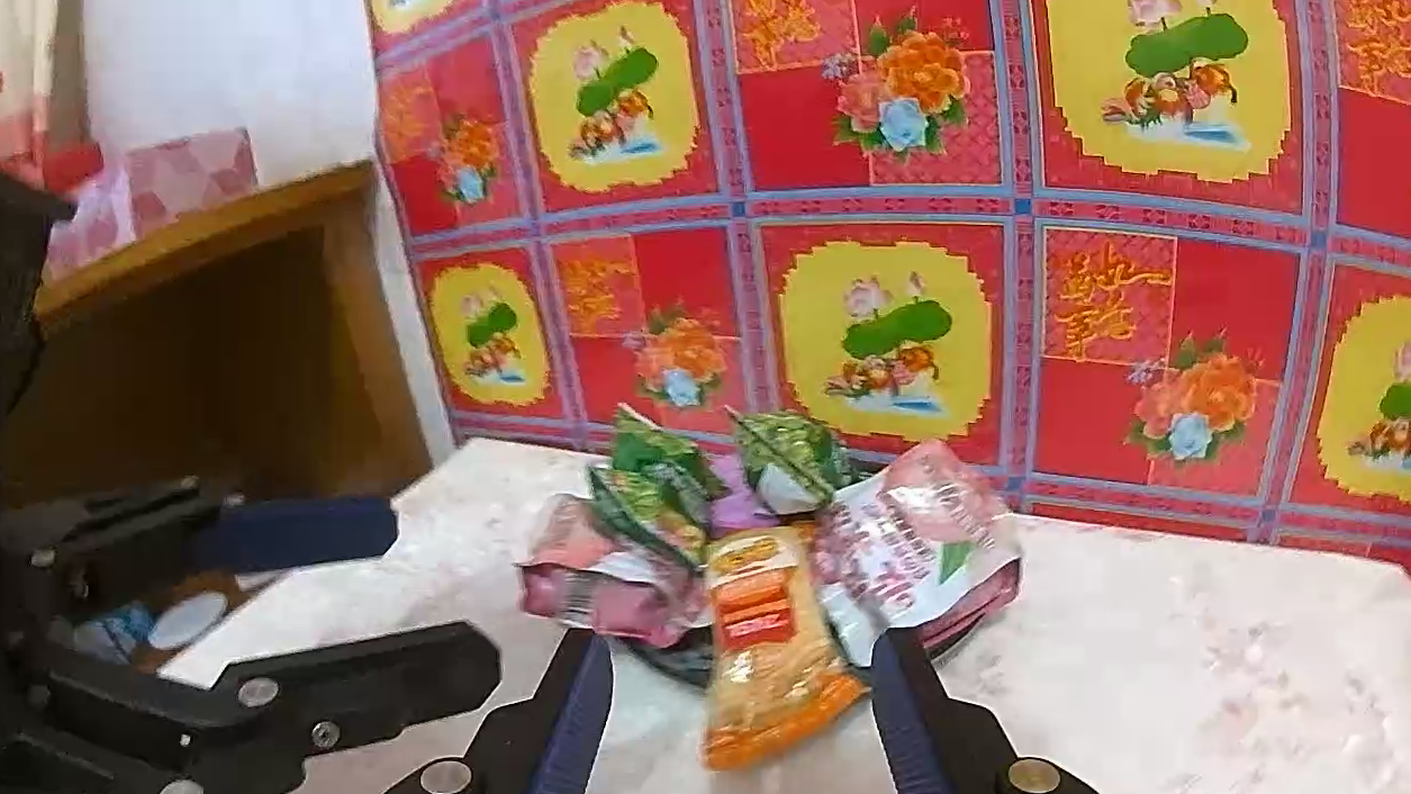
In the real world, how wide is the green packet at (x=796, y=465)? 4.1cm
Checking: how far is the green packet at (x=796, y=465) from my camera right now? 26.0cm
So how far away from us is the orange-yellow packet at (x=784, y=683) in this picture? 20.9cm
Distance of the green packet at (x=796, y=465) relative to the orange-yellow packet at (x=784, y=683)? 8.5cm
